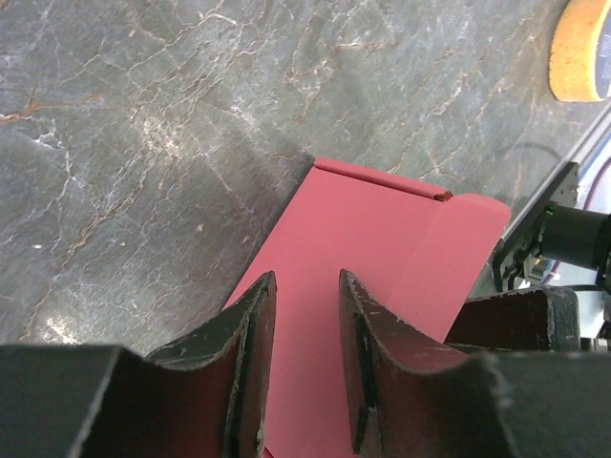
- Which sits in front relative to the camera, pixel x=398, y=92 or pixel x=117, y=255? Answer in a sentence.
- I'd say pixel x=117, y=255.
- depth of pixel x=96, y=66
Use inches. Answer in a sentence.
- The depth is 5.3 inches.
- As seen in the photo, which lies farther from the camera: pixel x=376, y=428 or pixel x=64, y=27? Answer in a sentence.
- I think pixel x=64, y=27.
